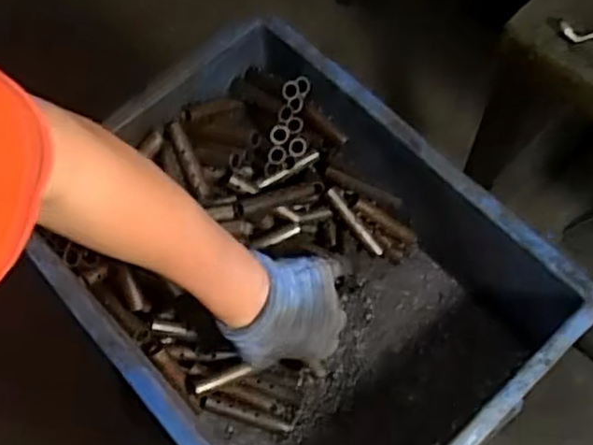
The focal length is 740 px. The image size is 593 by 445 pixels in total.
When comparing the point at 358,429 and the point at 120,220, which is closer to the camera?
the point at 120,220

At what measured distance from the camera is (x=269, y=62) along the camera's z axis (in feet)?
2.335

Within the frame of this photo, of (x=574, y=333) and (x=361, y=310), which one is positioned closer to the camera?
(x=574, y=333)

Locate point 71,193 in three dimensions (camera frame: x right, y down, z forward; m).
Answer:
(-0.112, -0.014, 0.369)

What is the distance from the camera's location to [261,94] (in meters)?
0.688

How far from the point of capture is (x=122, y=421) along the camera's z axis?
1.139 metres

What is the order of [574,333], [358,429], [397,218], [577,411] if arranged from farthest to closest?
[577,411]
[397,218]
[358,429]
[574,333]

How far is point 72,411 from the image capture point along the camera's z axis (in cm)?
113.8

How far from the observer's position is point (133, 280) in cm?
63.0

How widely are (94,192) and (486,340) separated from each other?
410 millimetres

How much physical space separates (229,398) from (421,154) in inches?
10.57

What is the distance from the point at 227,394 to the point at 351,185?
227mm

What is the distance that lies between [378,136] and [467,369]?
22.0 centimetres

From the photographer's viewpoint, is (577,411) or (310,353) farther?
(577,411)

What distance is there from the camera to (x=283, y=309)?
54.3 cm

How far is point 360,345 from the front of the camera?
69.4cm

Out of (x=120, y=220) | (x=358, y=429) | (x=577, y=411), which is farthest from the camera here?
(x=577, y=411)

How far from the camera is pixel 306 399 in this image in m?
0.668

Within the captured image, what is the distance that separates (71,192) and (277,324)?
0.220 meters

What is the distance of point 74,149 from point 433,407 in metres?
0.405

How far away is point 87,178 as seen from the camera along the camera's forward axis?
0.373m

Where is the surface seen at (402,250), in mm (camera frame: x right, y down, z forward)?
(102, 28, 717)

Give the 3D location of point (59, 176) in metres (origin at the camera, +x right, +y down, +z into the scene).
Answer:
(-0.114, -0.022, 0.358)
